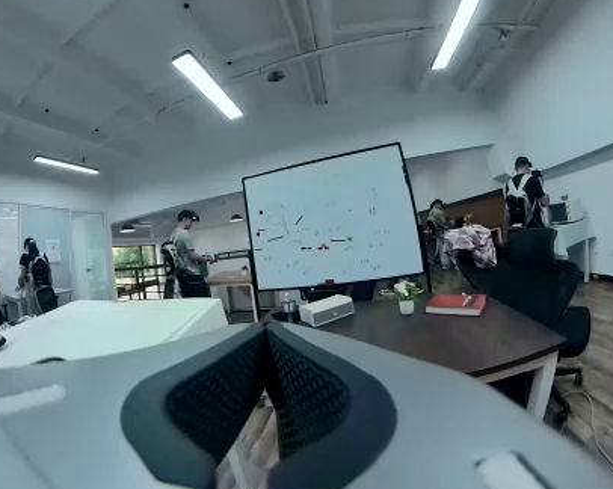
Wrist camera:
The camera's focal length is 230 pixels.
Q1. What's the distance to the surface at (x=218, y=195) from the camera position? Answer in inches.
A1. Roughly 150.0 in from the viewpoint.

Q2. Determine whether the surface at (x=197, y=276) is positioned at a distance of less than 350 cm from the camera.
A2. Yep.

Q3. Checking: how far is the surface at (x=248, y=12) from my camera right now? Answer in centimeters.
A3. Close to 175.2 cm.

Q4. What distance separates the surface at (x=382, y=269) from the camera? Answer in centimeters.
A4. Around 155.4 cm.

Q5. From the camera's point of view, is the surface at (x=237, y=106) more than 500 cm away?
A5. Nope.

